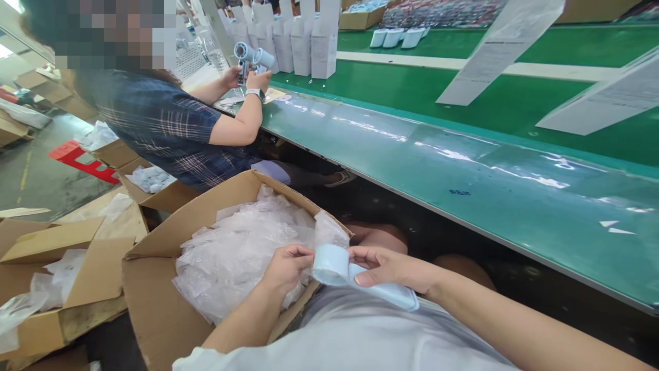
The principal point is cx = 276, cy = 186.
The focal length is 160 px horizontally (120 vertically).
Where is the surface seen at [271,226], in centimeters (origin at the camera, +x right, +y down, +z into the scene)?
(-1.9, 21.6, 66.4)

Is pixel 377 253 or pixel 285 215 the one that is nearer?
pixel 377 253

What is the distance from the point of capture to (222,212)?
2.294 feet

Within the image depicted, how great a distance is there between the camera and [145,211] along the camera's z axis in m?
1.452

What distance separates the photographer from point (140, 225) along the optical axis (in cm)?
125.2

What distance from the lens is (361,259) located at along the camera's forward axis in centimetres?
29.2

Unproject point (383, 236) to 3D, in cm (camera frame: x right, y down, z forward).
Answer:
(33.1, 20.4, 50.0)

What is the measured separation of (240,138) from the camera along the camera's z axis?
0.513 m

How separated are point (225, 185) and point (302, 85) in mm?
618

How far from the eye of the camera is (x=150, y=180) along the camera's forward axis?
1278 mm

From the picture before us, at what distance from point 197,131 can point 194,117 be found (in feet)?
0.147

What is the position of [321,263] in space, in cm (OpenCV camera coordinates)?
(7.1, 16.0, 25.7)

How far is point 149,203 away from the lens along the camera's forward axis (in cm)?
105.3

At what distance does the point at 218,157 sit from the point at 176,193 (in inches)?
22.90

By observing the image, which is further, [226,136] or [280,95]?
[280,95]

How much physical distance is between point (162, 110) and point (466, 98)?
75.3 centimetres

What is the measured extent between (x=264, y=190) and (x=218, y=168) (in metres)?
0.218

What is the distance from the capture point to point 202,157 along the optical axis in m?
0.584

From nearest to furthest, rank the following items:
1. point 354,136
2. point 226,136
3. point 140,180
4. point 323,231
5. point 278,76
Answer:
point 323,231, point 354,136, point 226,136, point 278,76, point 140,180

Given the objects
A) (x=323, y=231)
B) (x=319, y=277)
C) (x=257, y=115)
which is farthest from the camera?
(x=257, y=115)

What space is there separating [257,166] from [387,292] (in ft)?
2.081

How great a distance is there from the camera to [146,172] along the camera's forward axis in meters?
1.273

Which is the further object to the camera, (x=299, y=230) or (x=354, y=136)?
(x=299, y=230)
